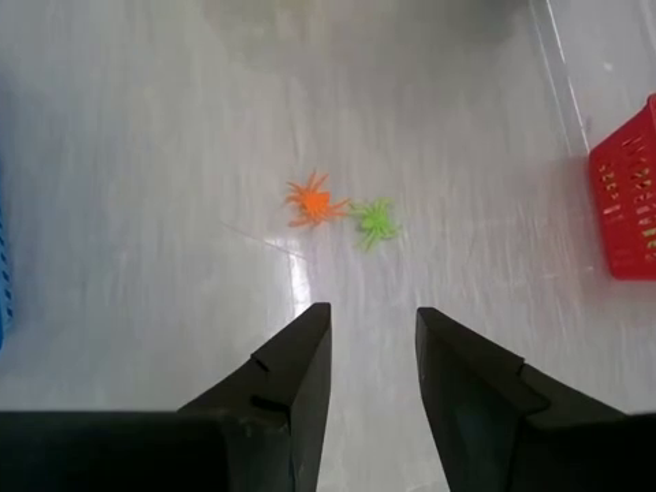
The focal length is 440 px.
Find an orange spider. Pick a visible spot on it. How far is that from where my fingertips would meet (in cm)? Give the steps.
Where the fingertips would meet: pixel (380, 322), depth ≈ 10.9 cm
Orange spider: pixel (315, 201), depth ≈ 23.3 cm
Forward = object depth - fingertip depth = 23.3 - 10.9 = 12.4 cm
Right of the fingertips ≈ -2.2 cm
Down from the fingertips ≈ -4.3 cm
Total distance = √(forward² + right² + down²) = √(12.4² + (-2.2)² + (-4.3)²) = 13.3 cm
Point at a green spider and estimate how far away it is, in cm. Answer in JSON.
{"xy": [372, 220], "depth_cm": 24.1}
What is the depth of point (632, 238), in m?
0.274
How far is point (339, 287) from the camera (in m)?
0.226
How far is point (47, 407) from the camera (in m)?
0.174
